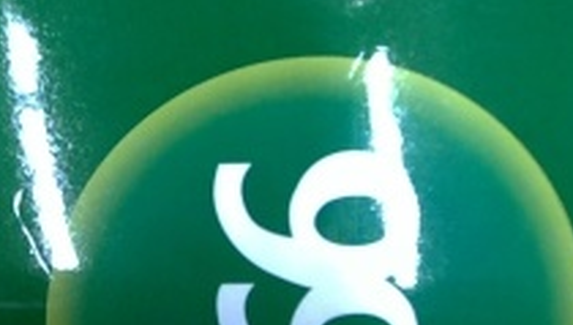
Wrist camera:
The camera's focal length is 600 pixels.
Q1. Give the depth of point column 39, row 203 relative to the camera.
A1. I'd estimate 62 millimeters.

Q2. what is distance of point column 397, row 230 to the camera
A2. Around 65 millimeters.

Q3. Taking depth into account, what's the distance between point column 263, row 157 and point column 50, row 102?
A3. About 23 millimeters, straight-line.

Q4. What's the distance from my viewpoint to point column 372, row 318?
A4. 65 millimeters, roughly.

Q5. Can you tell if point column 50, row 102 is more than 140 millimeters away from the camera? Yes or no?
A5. No.

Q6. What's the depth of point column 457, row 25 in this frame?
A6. About 63 millimeters.

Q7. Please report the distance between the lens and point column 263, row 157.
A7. Approximately 63 millimeters.

